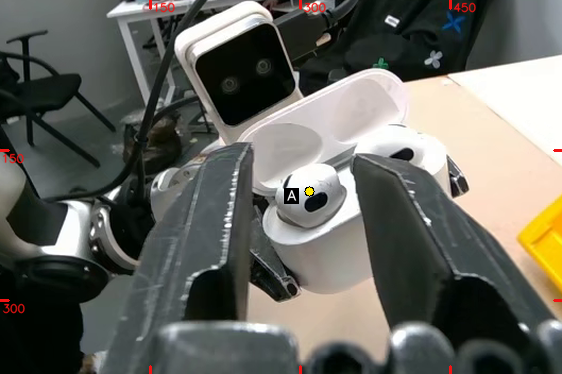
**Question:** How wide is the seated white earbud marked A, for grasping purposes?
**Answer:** I'd say 2.2 centimetres.

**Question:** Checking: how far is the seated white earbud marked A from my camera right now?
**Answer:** 13.0 centimetres, roughly.

